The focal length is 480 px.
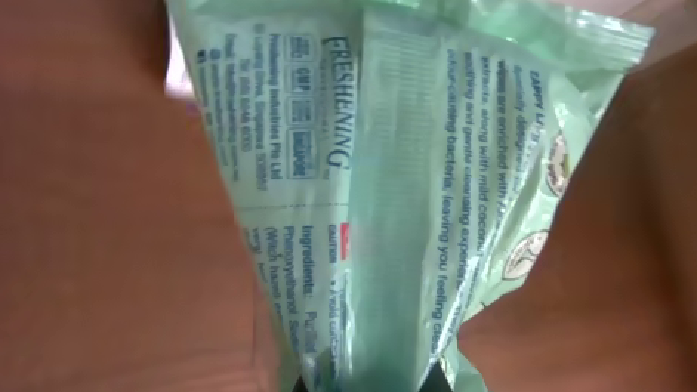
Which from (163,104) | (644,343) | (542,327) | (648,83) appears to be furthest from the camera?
(648,83)

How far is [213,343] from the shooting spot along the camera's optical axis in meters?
0.413

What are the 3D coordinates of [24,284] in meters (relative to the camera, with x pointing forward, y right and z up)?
(0.362, -0.237, -0.065)

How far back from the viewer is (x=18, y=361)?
34.9cm

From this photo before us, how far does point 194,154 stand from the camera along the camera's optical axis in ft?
1.465

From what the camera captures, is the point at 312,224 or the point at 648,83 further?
the point at 648,83

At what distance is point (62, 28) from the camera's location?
1.378 ft

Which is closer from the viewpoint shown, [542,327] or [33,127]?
[33,127]

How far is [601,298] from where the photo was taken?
2.208ft

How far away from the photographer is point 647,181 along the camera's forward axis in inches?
31.88

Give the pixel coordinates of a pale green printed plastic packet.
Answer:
[391, 193]

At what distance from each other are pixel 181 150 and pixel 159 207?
0.057m

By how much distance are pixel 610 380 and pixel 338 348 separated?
711 mm

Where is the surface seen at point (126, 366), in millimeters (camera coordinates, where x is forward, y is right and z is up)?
(379, -172, -132)

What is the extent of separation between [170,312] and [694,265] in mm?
816

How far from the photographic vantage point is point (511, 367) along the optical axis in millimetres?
560

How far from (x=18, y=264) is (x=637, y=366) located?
30.03 inches

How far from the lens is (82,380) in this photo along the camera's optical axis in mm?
363
